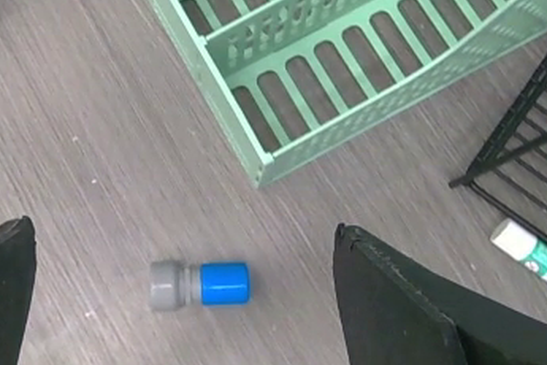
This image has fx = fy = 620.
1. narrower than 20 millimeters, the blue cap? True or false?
false
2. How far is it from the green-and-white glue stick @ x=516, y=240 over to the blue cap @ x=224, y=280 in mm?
The green-and-white glue stick @ x=516, y=240 and the blue cap @ x=224, y=280 sit about 191 millimeters from each other.
